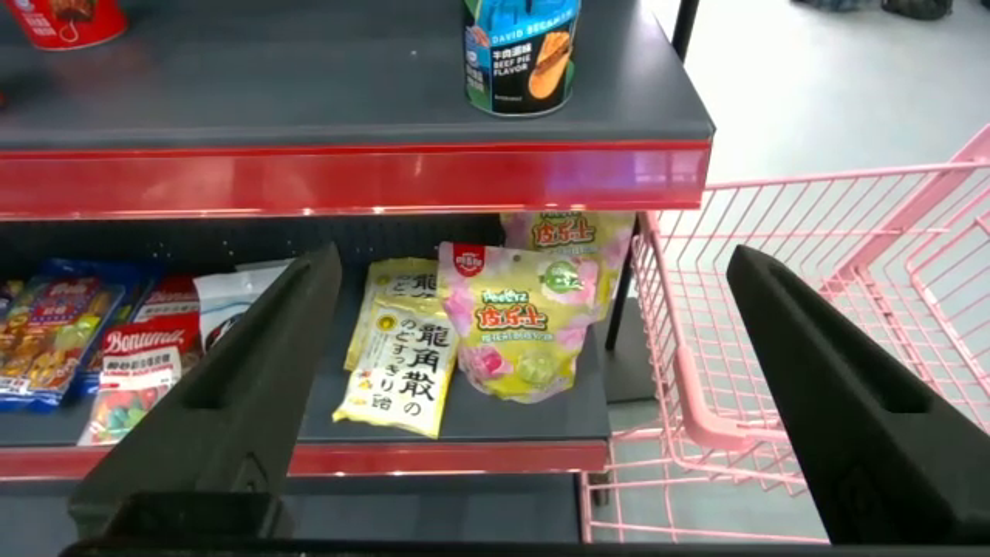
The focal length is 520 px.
Question: the yellow packet at (399, 378) broader than 30 cm
Reply YES or NO.
Answer: NO.

Question: Which is farther away in this picture, the yellow packet at (399, 378) or the can at (517, 30)?
Answer: The yellow packet.

Question: Estimate how far the yellow packet at (399, 378) lies from the can at (517, 30) in the physical scene.
Answer: 47 cm.

